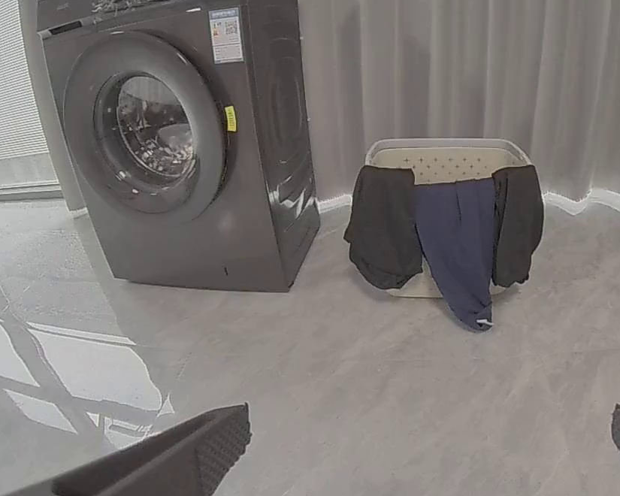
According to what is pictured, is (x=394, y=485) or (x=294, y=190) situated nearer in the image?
(x=394, y=485)

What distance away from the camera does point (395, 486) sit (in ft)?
1.942

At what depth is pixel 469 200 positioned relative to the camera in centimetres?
76.9

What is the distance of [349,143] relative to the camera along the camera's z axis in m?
1.410

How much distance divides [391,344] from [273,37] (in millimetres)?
778

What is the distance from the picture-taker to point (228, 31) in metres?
0.754

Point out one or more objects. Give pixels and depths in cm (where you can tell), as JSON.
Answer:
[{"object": "machine", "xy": [180, 119]}, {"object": "basket", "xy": [446, 162], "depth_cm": 100.8}]

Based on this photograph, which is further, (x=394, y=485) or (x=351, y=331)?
(x=351, y=331)

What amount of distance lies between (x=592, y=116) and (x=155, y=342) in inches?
59.71

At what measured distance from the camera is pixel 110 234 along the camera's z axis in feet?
3.772

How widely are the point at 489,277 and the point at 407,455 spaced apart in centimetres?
42.8

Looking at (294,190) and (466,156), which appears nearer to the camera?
(466,156)

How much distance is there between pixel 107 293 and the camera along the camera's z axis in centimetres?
122.7

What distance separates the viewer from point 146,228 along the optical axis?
1.092 m

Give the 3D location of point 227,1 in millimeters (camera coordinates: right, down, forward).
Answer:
(-190, -487, 719)

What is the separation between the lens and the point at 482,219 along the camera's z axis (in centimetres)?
77.3

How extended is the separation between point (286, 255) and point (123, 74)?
601mm

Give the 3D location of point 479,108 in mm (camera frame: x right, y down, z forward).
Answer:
(555, -473, 1178)
